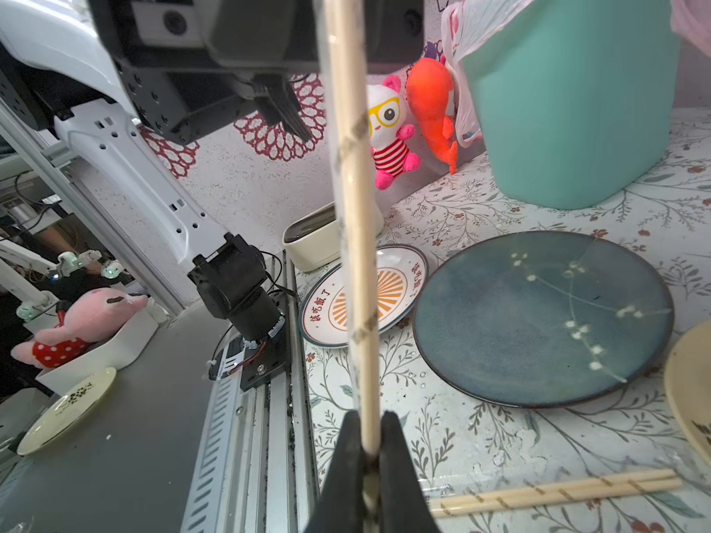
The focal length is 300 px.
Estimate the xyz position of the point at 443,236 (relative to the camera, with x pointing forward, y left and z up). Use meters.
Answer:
(0.480, -0.146, 0.046)

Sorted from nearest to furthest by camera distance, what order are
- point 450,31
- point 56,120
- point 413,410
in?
point 413,410 → point 56,120 → point 450,31

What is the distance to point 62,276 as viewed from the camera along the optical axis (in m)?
1.03

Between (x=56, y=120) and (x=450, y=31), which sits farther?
(x=450, y=31)

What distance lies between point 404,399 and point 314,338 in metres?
0.15

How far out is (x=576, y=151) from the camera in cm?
34.0

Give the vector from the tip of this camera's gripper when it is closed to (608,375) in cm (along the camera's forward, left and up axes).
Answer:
(10.2, -17.0, -2.2)

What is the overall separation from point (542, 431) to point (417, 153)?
59.0 cm

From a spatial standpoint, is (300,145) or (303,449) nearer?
(303,449)

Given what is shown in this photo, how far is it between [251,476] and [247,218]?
21.28 inches

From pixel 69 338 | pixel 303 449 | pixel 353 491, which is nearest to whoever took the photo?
pixel 353 491

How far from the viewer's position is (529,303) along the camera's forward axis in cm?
29.3

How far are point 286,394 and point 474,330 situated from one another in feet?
0.75

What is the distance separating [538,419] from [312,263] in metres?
0.44

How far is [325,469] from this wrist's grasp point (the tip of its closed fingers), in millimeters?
211

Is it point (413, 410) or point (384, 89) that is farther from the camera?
point (384, 89)

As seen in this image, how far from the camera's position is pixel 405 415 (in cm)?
27.3

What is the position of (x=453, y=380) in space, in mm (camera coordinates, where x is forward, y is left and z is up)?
(249, -83, -90)

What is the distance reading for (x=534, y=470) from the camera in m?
0.20

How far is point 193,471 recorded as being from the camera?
336 mm

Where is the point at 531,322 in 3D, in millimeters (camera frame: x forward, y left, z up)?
(277, -169, -50)

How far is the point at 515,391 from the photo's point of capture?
0.22m

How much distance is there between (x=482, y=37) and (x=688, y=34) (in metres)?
0.19

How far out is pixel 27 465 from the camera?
19.72 inches

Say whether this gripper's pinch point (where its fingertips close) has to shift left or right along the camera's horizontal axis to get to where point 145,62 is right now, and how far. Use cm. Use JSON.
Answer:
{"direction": "left", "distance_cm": 6.4}

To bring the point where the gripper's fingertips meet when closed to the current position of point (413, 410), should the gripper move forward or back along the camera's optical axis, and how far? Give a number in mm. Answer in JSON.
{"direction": "forward", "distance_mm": 177}

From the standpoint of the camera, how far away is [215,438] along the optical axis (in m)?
0.36
